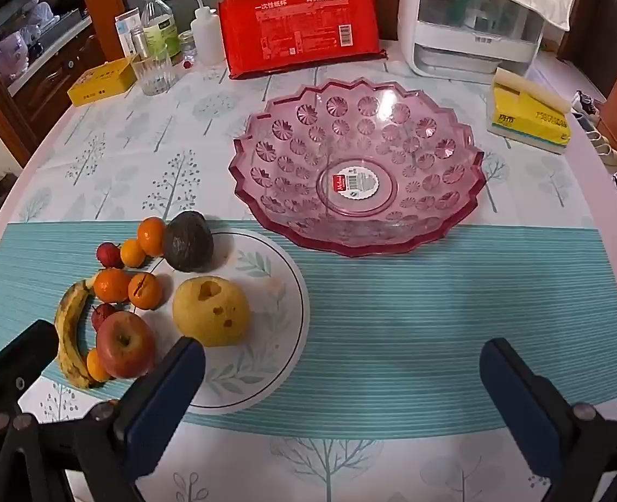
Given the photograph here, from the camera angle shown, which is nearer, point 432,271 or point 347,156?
point 432,271

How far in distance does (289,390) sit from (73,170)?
0.529 meters

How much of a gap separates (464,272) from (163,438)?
1.062 feet

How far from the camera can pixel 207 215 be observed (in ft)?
1.291

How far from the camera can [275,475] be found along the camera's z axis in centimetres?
24.4

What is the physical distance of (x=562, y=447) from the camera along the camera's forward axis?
0.048 meters

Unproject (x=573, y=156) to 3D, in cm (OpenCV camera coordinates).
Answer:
(42.9, -15.4, 39.9)

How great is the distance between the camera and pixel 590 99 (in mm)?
1475

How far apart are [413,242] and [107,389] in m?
0.348

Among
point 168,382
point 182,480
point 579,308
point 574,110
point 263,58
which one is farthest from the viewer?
point 574,110

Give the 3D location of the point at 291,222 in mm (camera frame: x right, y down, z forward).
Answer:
(-16, -27, 315)

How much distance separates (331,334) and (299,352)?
0.115ft

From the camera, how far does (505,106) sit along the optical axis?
0.396 meters

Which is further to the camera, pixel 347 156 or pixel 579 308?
pixel 347 156

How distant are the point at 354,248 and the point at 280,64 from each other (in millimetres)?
425

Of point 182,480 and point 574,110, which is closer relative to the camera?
point 182,480

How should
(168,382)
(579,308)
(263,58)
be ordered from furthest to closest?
(263,58) → (579,308) → (168,382)

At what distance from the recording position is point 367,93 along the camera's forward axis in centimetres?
40.8

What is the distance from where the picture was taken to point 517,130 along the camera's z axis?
0.406 meters

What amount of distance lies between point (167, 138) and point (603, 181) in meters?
0.718

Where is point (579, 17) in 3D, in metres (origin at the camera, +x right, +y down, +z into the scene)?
(2.259, -2.028, 1.568)

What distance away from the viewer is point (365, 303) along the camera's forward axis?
12.60 inches

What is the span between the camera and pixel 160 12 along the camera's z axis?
529 millimetres
